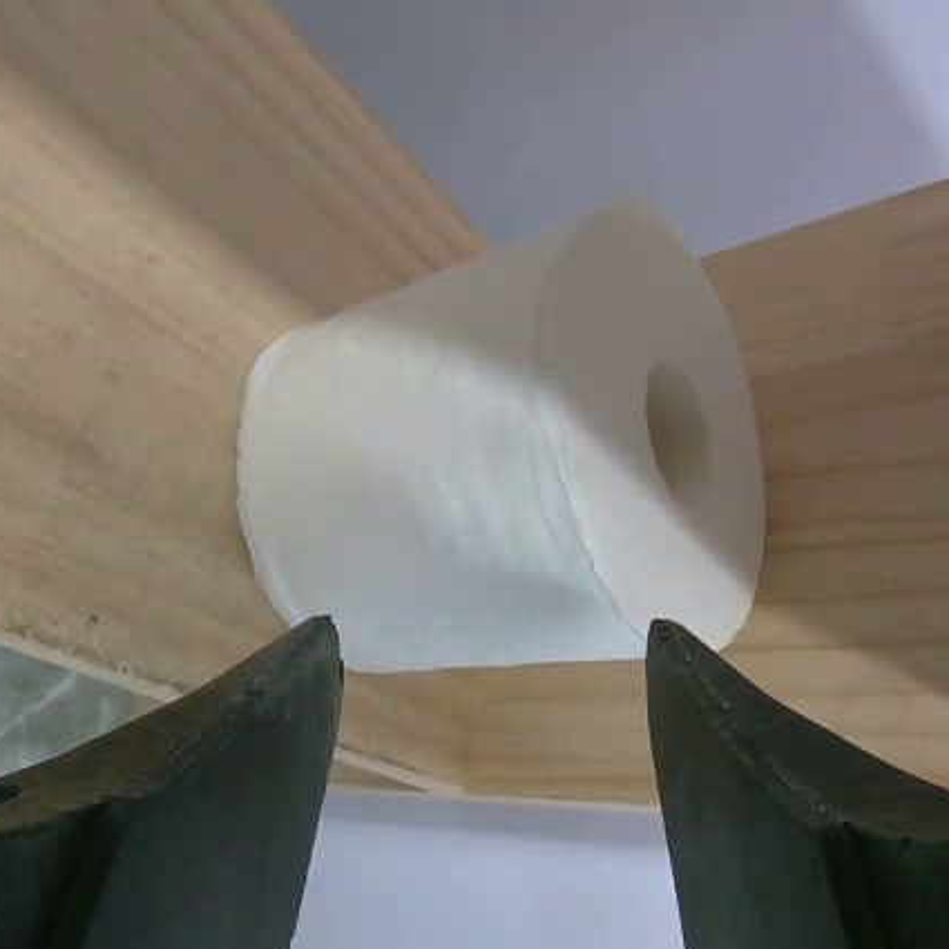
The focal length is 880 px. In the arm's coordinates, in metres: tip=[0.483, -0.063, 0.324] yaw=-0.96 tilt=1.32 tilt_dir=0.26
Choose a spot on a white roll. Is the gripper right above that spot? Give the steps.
White roll: at (501, 470)
Spot straight below the gripper: (166, 675)
Error right in the image ≈ 0.017 m
Error up in the image ≈ 0.038 m
Image right, in the arm's axes = (cos(yaw), sin(yaw)) = (cos(-0.96), sin(-0.96)) = (0.574, -0.819)
Image up, in the arm's axes = (-sin(yaw), cos(yaw)) = (0.819, 0.574)
Move = error right · image right + error up · image up = 0.017 · (0.574, -0.819) + 0.038 · (0.819, 0.574) = (0.041, 0.008) m
Target = tip + move = (0.483, -0.063) + (0.041, 0.008) = (0.524, -0.055) m
Distance to move = √(0.041² + 0.008²) = 0.042 m
Lined up (within 0.02 m)? 0.042 ≥ 0.02, so no
